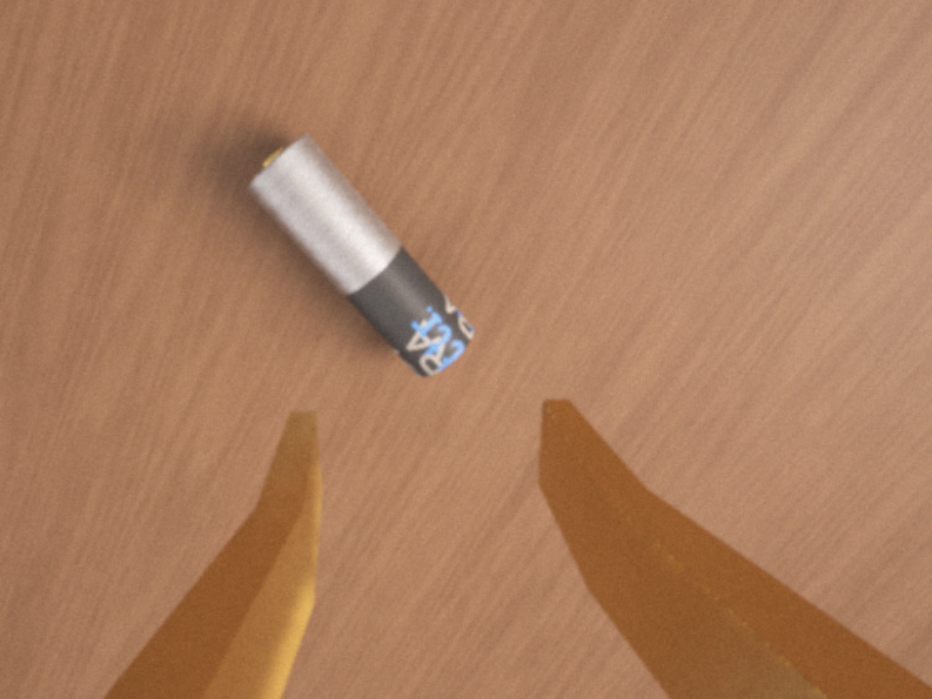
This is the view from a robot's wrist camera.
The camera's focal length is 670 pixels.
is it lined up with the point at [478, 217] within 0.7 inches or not no
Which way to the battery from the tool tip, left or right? left
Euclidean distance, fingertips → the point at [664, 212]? 4.7 inches
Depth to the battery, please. 6.7 inches
